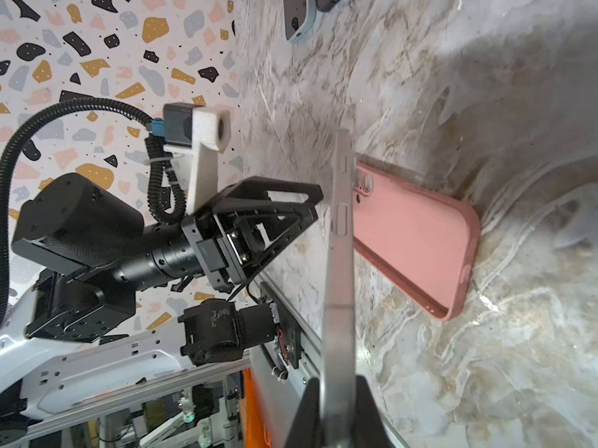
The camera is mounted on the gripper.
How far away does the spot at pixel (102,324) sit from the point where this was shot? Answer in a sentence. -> The spot at pixel (102,324) sits about 328 millimeters away.
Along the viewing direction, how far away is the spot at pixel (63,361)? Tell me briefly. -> Maybe 461 millimeters.
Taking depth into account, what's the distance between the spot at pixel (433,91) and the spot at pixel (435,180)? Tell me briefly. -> Somewhere around 54 millimeters.
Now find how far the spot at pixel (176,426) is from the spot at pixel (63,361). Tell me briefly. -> Approximately 1060 millimeters.
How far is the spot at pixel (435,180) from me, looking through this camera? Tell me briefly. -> Around 194 millimeters.
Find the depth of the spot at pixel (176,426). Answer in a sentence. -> It's about 1330 millimeters away.
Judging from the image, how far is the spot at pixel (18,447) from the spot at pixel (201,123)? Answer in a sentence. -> I get 996 millimeters.
